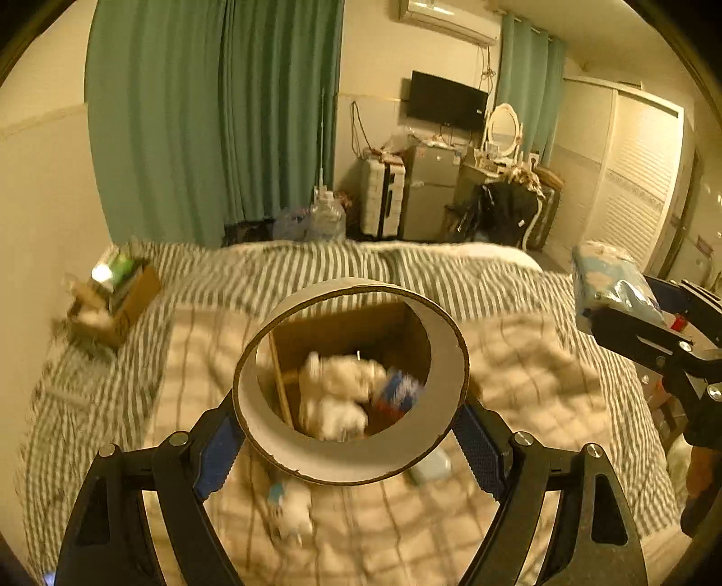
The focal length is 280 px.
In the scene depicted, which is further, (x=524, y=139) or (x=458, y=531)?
(x=524, y=139)

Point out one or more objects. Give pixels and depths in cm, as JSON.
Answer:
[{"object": "open cardboard box", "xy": [343, 334], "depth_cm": 40.1}, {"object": "white soft toy", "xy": [293, 510], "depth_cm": 23.6}, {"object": "wide white tape roll", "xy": [445, 361], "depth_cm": 10.9}]

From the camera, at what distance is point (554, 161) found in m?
2.014

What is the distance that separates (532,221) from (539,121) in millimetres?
1706

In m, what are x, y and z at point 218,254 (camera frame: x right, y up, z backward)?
(-0.303, 0.123, -0.580)

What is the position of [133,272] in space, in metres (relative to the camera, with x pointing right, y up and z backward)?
(-0.444, 0.072, -0.438)

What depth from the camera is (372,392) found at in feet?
1.161

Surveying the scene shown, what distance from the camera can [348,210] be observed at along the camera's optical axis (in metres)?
2.116

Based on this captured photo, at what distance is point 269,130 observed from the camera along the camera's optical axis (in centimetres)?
185.5

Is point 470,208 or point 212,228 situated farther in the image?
point 212,228

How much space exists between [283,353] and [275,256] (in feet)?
0.851

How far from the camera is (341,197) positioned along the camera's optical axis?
2.037 meters

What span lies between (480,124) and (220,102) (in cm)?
222.2

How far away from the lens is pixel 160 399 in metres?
0.284

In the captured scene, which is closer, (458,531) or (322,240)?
(458,531)

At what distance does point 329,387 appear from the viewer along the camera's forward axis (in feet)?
1.069

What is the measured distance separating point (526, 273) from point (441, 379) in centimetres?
66.4

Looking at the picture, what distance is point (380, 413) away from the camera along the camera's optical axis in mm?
346
